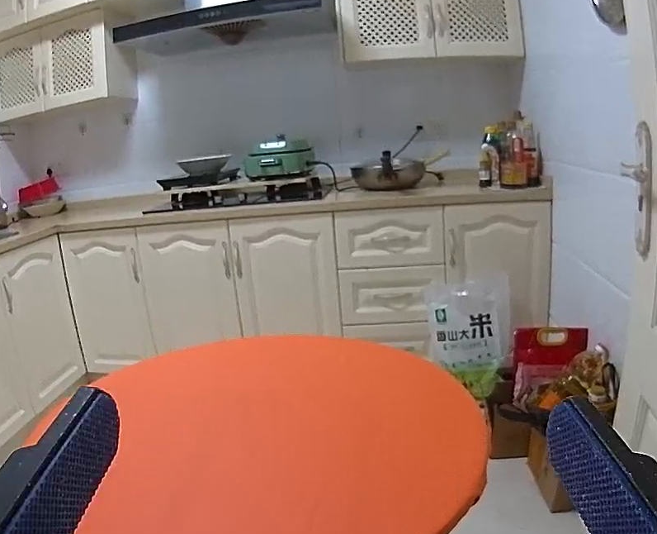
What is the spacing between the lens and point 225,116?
245.1 centimetres

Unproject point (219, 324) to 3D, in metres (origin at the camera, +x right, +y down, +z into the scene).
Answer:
(-0.442, 0.234, 2.122)

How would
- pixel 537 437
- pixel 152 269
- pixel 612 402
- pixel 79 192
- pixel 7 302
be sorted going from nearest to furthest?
pixel 612 402, pixel 537 437, pixel 7 302, pixel 152 269, pixel 79 192

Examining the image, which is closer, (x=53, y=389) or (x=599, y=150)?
(x=599, y=150)

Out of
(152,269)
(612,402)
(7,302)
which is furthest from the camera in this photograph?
(152,269)

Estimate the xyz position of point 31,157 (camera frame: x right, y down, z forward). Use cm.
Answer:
(-166.2, -59.8, 259.9)

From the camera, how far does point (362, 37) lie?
2.038 m

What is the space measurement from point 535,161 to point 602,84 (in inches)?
25.67

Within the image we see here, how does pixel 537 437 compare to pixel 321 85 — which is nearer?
pixel 537 437

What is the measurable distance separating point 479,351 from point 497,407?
32.6 centimetres

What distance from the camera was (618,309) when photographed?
129.1 centimetres

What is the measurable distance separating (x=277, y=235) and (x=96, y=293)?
0.856 metres

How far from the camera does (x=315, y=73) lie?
7.732 feet

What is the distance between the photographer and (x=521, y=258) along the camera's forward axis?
192.1 cm

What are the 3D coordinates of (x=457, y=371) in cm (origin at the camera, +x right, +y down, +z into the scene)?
(48.2, 39.3, 192.9)

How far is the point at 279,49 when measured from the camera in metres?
2.353

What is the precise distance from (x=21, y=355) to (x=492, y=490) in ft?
5.785

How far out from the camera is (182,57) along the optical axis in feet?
7.925

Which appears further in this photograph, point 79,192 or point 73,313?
point 79,192

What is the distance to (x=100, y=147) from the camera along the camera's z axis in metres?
2.556

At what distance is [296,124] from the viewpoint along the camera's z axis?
2.420 meters

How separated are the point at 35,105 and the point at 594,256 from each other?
250.6cm

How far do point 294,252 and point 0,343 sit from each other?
1197mm
